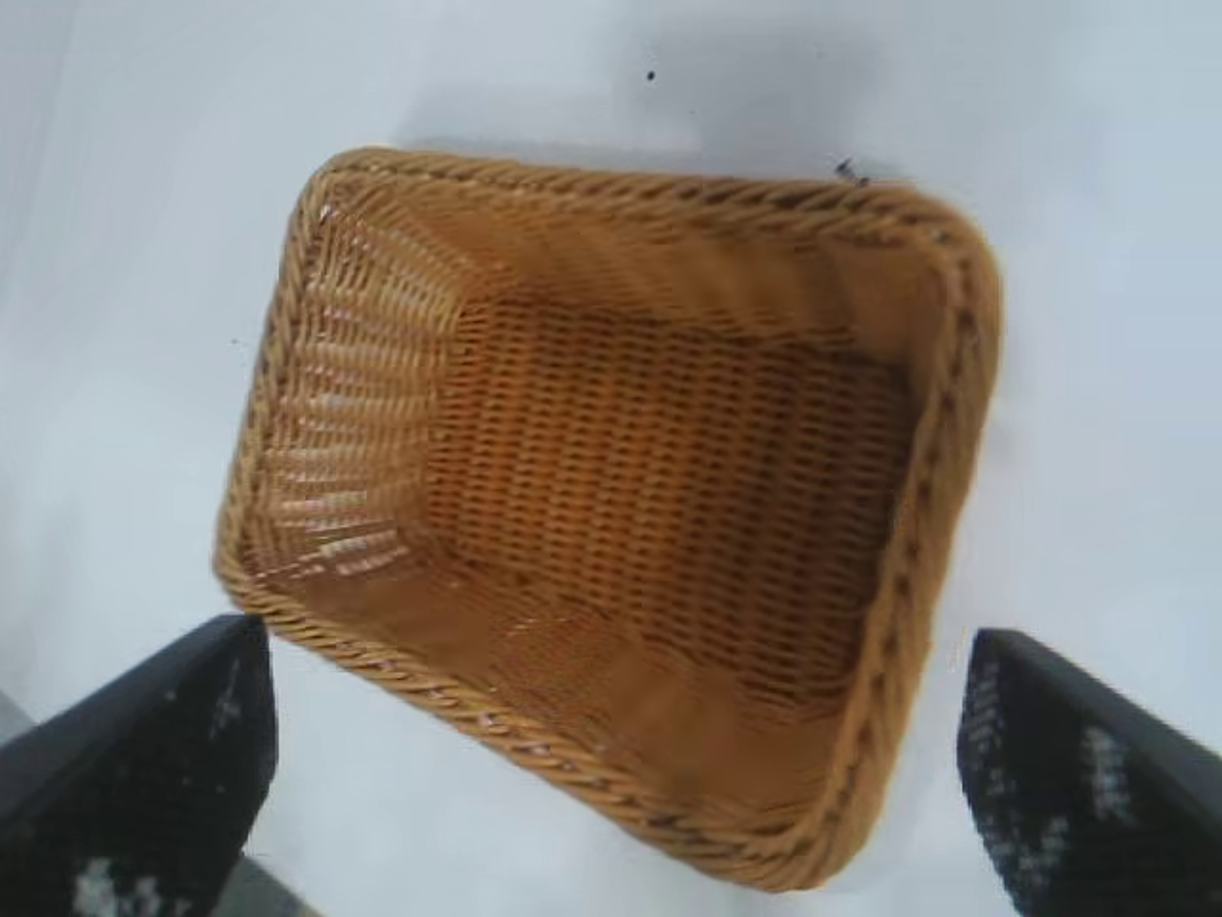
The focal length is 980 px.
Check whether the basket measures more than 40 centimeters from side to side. No.
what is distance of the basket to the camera Around 39.1 centimeters.
